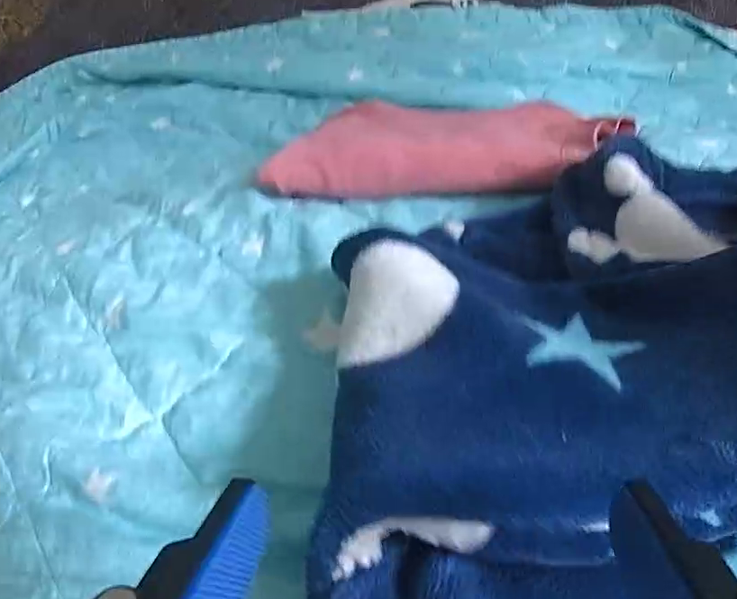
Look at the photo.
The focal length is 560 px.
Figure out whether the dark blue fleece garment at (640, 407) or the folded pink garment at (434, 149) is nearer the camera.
The dark blue fleece garment
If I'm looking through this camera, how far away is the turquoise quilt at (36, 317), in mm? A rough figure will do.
349 mm
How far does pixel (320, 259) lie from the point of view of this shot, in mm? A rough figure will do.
317 mm
